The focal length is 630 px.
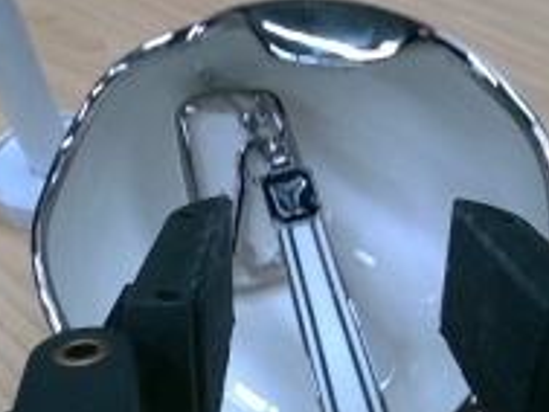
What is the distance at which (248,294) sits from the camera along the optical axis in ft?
0.698

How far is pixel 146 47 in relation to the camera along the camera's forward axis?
0.171m

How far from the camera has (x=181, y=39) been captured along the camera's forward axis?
0.173 meters

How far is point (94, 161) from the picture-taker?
17.9cm

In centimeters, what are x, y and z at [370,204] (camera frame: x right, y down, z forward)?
(3.5, 0.0, 22.7)

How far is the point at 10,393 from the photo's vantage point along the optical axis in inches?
8.79

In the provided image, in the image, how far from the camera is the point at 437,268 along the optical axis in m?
0.213

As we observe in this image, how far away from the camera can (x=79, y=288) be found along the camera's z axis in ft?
0.548

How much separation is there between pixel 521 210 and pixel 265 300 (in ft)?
0.292

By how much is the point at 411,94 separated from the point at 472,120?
0.023m

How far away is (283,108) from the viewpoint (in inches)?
8.14

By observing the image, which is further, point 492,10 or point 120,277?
point 492,10

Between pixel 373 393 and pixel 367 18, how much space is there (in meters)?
0.094

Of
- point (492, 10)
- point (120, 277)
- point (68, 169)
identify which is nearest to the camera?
point (68, 169)

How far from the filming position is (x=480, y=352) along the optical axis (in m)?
0.091

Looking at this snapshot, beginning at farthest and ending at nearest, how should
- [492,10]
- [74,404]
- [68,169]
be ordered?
[492,10] > [68,169] > [74,404]

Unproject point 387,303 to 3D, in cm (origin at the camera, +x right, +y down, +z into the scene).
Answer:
(3.9, 3.3, 21.5)

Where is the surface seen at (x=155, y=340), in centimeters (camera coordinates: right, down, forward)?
(-1.4, 1.6, 7.6)

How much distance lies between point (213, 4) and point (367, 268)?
0.209m

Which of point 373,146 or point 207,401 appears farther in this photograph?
point 373,146

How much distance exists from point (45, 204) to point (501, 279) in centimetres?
11.8

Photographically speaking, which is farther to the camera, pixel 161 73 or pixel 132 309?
pixel 161 73

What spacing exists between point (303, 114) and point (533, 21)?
0.200 m
